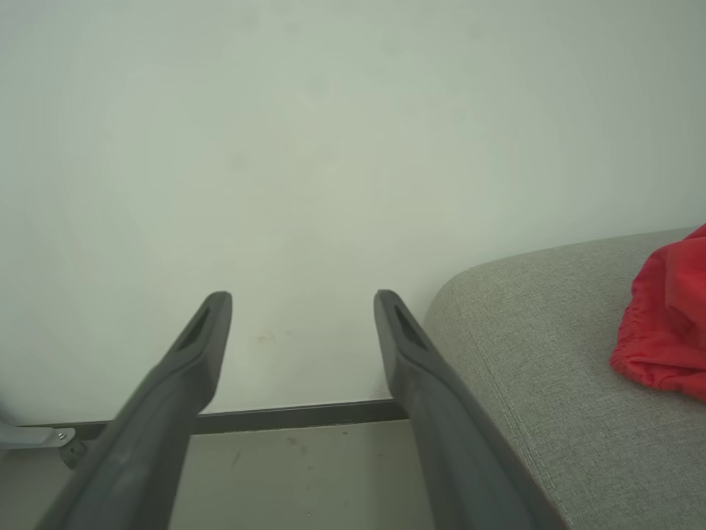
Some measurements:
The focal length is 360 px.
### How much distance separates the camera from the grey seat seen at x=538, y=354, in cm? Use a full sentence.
The grey seat seen at x=538, y=354 appears at a camera distance of 27.8 centimetres.

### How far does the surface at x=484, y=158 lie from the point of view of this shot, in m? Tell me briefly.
The surface at x=484, y=158 sits 0.451 metres from the camera.

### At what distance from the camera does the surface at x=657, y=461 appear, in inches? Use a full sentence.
The camera is separated from the surface at x=657, y=461 by 7.4 inches.

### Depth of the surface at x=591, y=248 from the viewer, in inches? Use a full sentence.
From where the picture was taken, the surface at x=591, y=248 is about 16.1 inches away.

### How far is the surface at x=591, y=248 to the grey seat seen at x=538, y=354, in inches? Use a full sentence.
A straight line from the surface at x=591, y=248 to the grey seat seen at x=538, y=354 would be 7.6 inches long.

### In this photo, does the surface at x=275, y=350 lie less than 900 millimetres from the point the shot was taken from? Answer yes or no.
yes

